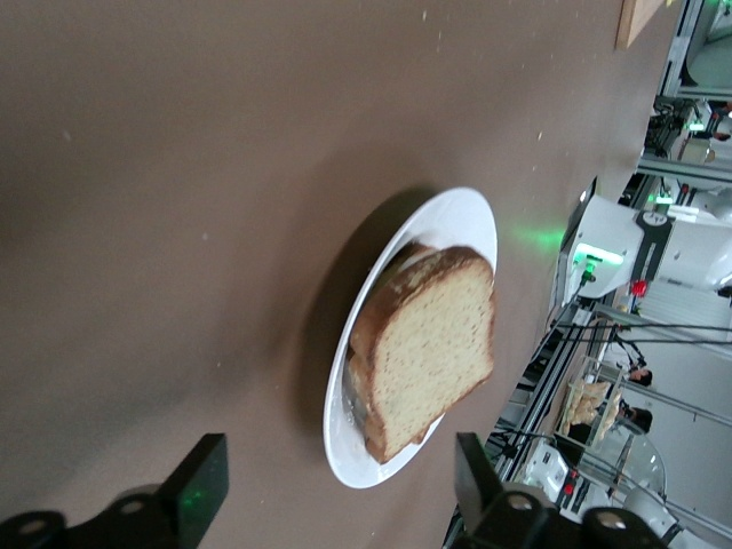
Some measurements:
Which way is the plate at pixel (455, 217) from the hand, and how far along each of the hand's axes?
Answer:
7.1 centimeters right, 9.2 centimeters up and 15.9 centimeters forward
